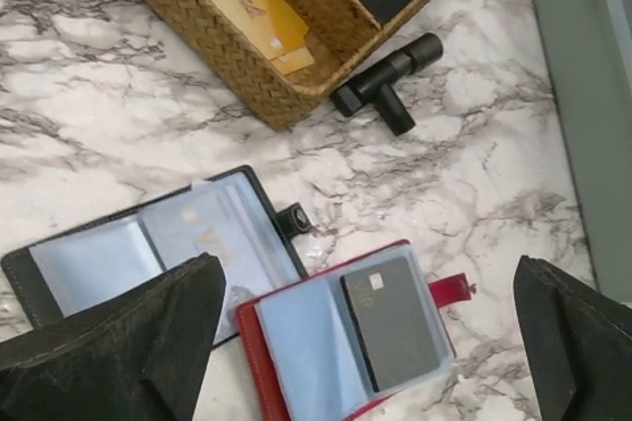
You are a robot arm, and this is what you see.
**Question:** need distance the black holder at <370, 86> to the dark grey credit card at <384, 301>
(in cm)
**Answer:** 17.4

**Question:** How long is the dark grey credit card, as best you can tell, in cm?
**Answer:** 8.4

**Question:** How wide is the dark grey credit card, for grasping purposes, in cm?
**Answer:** 5.5

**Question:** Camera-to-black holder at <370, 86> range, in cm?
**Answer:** 42.7

